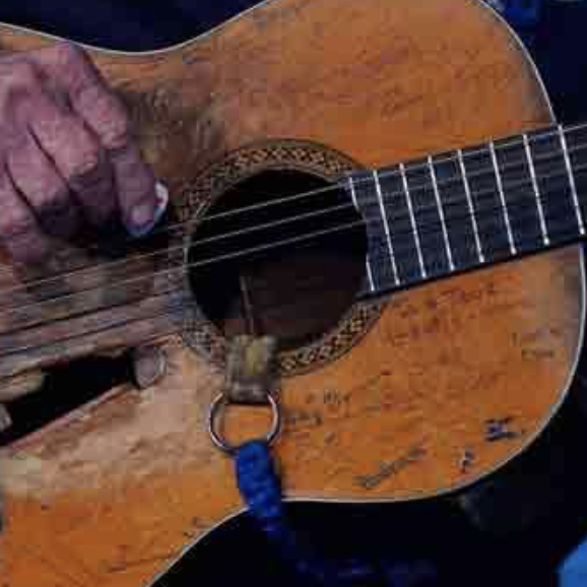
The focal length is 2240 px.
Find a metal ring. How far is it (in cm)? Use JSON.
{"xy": [223, 442], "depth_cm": 110.5}
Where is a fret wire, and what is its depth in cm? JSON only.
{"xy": [413, 221], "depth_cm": 111.6}
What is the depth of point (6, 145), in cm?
109.8
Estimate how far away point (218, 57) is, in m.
1.14
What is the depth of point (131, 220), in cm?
109.8
